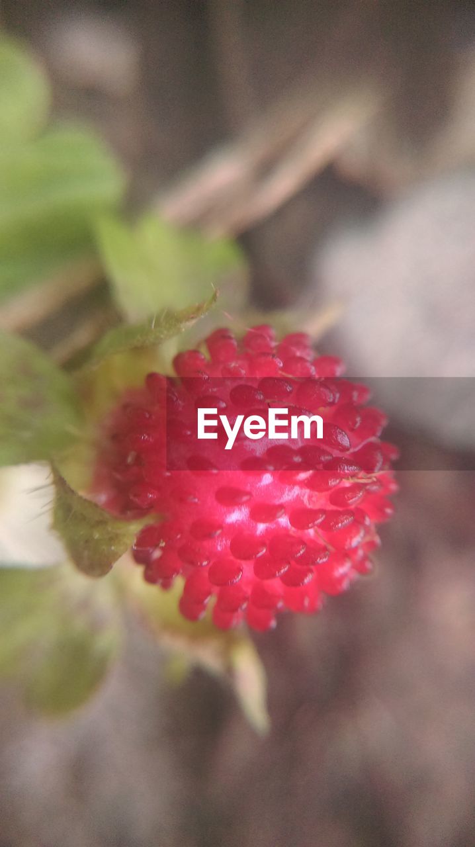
camera-to-mock strawberry distance:
1.4 inches
the surface at (350, 535) / the mock strawberry seen at (253, 484) distance:
0.2 inches
the surface at (75, 656) depth estimate:
2.0 inches
